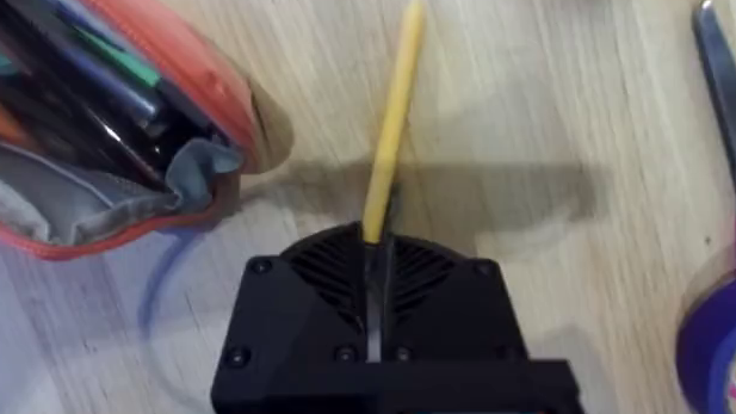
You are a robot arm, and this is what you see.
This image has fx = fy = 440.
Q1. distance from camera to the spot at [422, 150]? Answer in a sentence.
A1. In this image, the depth of the spot at [422, 150] is roughly 8.2 inches.

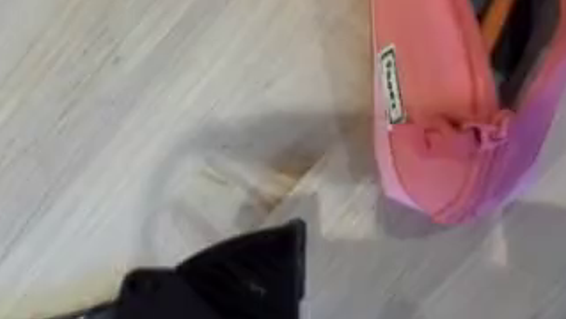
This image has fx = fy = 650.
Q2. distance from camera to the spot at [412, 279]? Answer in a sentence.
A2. In this image, the depth of the spot at [412, 279] is roughly 13.1 inches.

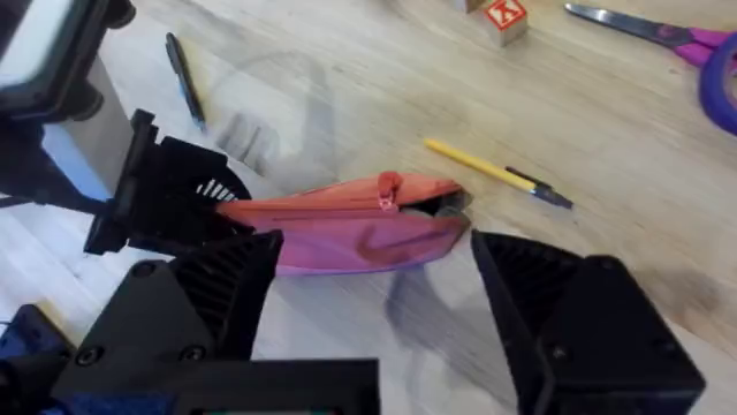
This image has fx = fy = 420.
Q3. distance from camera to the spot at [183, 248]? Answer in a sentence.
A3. In this image, the depth of the spot at [183, 248] is roughly 13.1 inches.

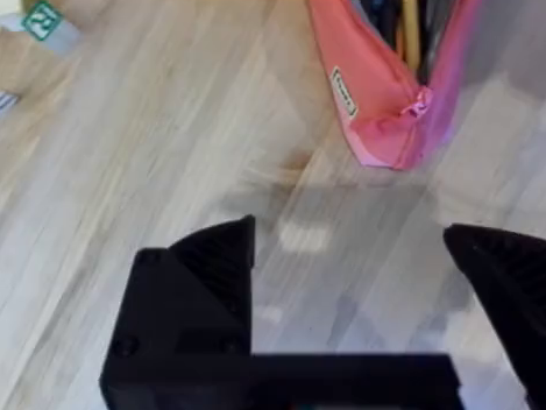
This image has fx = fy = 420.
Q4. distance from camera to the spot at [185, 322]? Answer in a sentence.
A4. In this image, the depth of the spot at [185, 322] is roughly 5.1 inches.

